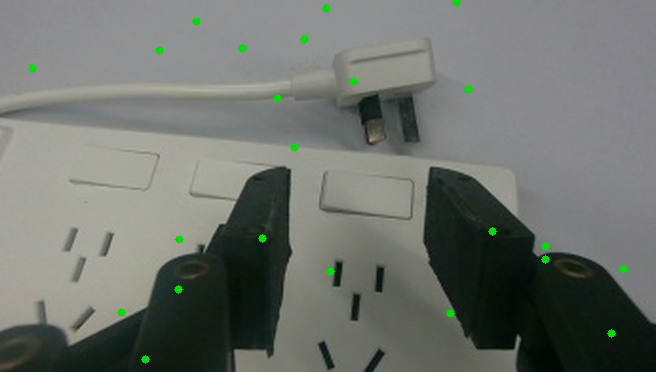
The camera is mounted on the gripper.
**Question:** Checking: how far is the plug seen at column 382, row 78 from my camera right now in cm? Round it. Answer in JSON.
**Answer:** {"estimate_cm": 14}

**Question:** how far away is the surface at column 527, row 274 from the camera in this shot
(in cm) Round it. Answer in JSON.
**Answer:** {"estimate_cm": 7}

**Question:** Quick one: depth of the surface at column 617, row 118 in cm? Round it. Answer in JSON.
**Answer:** {"estimate_cm": 17}

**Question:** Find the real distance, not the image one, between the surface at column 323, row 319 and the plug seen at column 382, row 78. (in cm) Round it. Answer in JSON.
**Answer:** {"estimate_cm": 8}

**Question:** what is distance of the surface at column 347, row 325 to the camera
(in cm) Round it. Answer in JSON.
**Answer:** {"estimate_cm": 12}

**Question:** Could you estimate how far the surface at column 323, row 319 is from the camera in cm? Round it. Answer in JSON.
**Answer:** {"estimate_cm": 12}

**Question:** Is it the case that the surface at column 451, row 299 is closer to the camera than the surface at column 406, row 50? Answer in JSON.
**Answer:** {"estimate": true}

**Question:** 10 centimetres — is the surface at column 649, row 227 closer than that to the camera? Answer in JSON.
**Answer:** {"estimate": false}

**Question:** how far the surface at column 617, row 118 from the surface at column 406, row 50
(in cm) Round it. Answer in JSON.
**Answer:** {"estimate_cm": 10}

